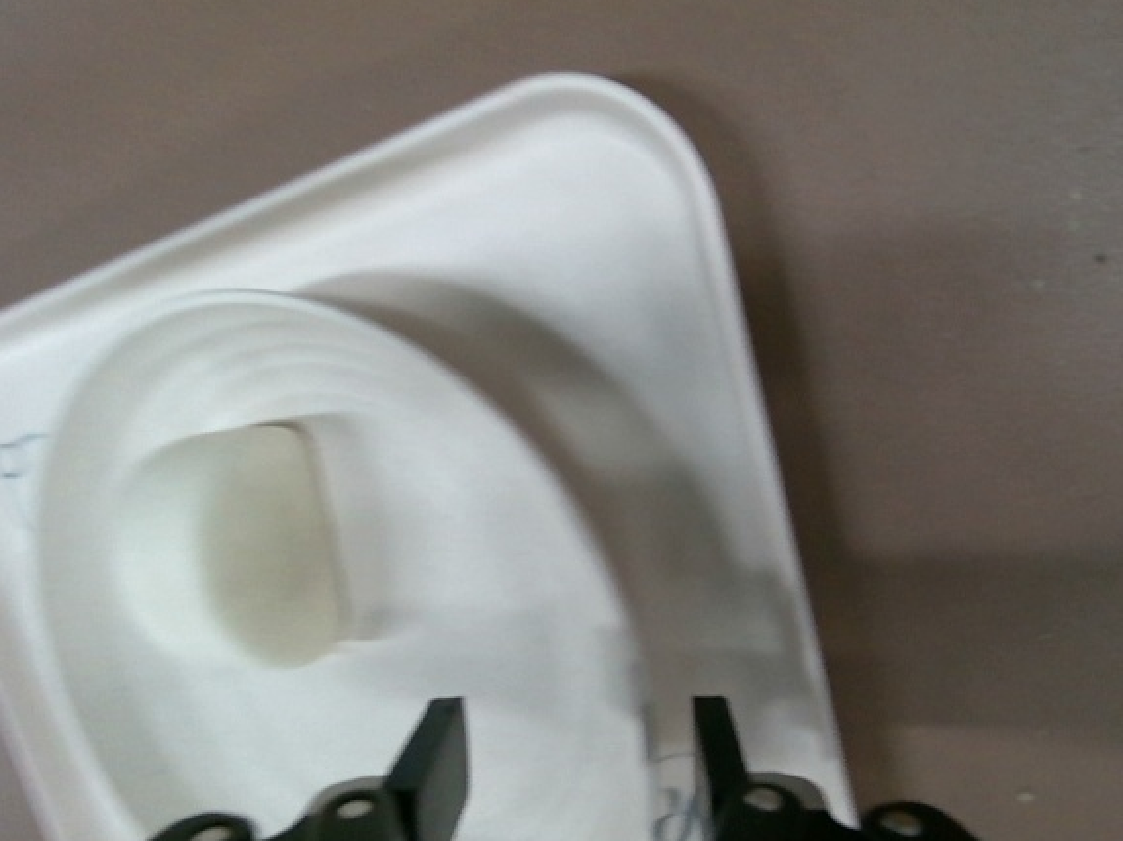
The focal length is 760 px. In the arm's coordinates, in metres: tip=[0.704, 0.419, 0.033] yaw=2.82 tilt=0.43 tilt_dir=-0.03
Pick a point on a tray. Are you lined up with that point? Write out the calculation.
Tray: at (711, 280)
Where the gripper would land: (624, 677)
Offset right in the image ≈ 0.019 m
Offset up in the image ≈ 0.096 m
Image right, in the arm's axes = (cos(yaw), sin(yaw)) = (cos(2.82), sin(2.82)) = (-0.949, 0.316)
Image up, in the arm's axes = (-sin(yaw), cos(yaw)) = (-0.316, -0.949)
Move = offset right * image right + offset up * image up = 0.019 * (-0.949, 0.316) + 0.096 * (-0.316, -0.949) = (-0.048, -0.085) m
Goal = tip + move = (0.704, 0.419) + (-0.048, -0.085) = (0.656, 0.334) m
Distance to move = sqrt((-0.048)^2 + (-0.085)^2) = 0.098 m
Lined up (within 0.02 m)? 0.098 >= 0.02, so no
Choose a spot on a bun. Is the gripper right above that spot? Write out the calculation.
Bun: at (241, 544)
Where the gripper would land: (624, 677)
Offset right in the image ≈ -0.087 m
Offset up in the image ≈ 0.034 m
Image right, in the arm's axes = (cos(yaw), sin(yaw)) = (cos(2.82), sin(2.82)) = (-0.949, 0.316)
Image up, in the arm's axes = (-sin(yaw), cos(yaw)) = (-0.316, -0.949)
Move = offset right * image right + offset up * image up = -0.087 * (-0.949, 0.316) + 0.034 * (-0.316, -0.949) = (0.072, -0.060) m
Goal = tip + move = (0.704, 0.419) + (0.072, -0.060) = (0.776, 0.359) m
Distance to move = sqrt(0.072^2 + (-0.060)^2) = 0.094 m
Lined up (within 0.02 m)? 0.094 >= 0.02, so no
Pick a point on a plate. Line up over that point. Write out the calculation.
Plate: at (486, 575)
Where the gripper would land: (624, 677)
Offset right in the image ≈ -0.041 m
Offset up in the image ≈ 0.020 m
Image right, in the arm's axes = (cos(yaw), sin(yaw)) = (cos(2.82), sin(2.82)) = (-0.949, 0.316)
Image up, in the arm's axes = (-sin(yaw), cos(yaw)) = (-0.316, -0.949)
Move = offset right * image right + offset up * image up = -0.041 * (-0.949, 0.316) + 0.020 * (-0.316, -0.949) = (0.033, -0.032) m
Goal = tip + move = (0.704, 0.419) + (0.033, -0.032) = (0.737, 0.387) m
Distance to move = sqrt(0.033^2 + (-0.032)^2) = 0.046 m
Lined up before moving (within 0.02 m)? 0.046 >= 0.02, so no
